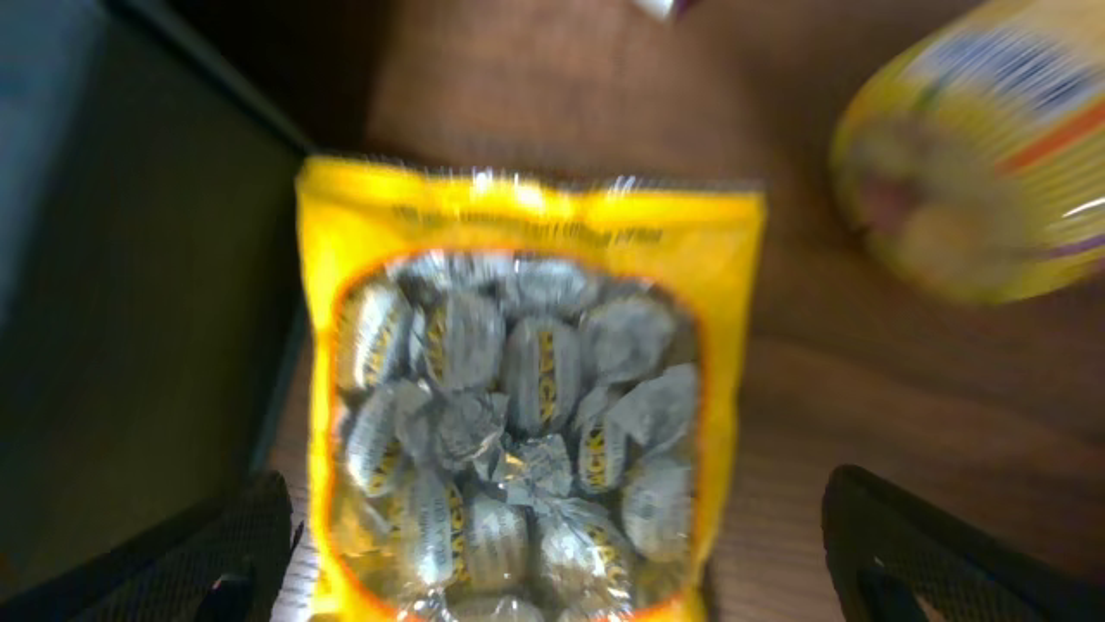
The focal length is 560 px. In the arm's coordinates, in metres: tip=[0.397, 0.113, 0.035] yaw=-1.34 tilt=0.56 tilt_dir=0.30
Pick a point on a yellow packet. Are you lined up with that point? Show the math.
Yellow packet: pixel (524, 303)
Where the gripper would land: (549, 497)
Gap right in the picture ≈ -0.004 m
Gap up in the picture ≈ 0.038 m
Picture right, in the arm's axes = (cos(yaw), sin(yaw)) = (cos(-1.34), sin(-1.34)) = (0.229, -0.973)
Picture up, in the arm's axes = (-sin(yaw), cos(yaw)) = (0.973, 0.229)
Move = gap right × picture right + gap up × picture up = -0.004 × (0.229, -0.973) + 0.038 × (0.973, 0.229) = (0.036, 0.013) m
Goal = tip + move = (0.397, 0.113) + (0.036, 0.013) = (0.433, 0.126) m
Distance to move = √(0.036² + 0.013²) = 0.038 m
Lined up (within 0.02 m)? 0.038 ≥ 0.02, so no
